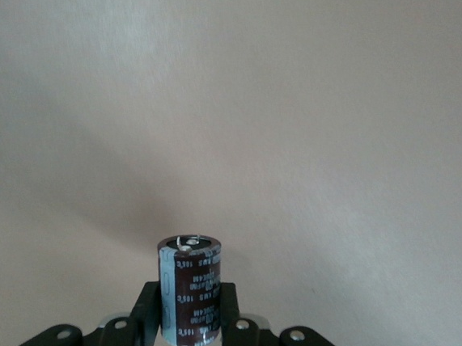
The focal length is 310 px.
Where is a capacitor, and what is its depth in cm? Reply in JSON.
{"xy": [188, 258], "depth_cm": 13.4}
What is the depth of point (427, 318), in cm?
23.6
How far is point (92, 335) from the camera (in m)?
0.12
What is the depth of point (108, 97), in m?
0.20
